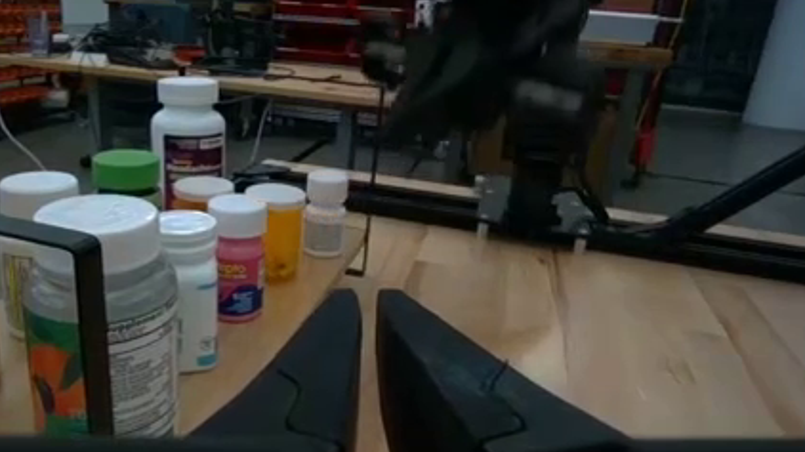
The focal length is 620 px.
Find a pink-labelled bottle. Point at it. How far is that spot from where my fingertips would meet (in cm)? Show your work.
Where the fingertips would meet: pixel (376, 323), depth ~ 11.0 cm
Pink-labelled bottle: pixel (241, 212), depth ~ 38.8 cm
Ahead = object depth - fingertip depth = 38.8 - 11.0 = 27.8 cm
Right of the fingertips ~ -5.9 cm
Down from the fingertips ~ -2.1 cm
Straight-line distance = sqrt(ahead**2 + right**2 + down**2) = sqrt(27.8**2 + (-5.9)**2 + (-2.1)**2) = 28.5 cm
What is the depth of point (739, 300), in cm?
60.1
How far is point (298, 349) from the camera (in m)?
0.081
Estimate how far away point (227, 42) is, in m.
2.872
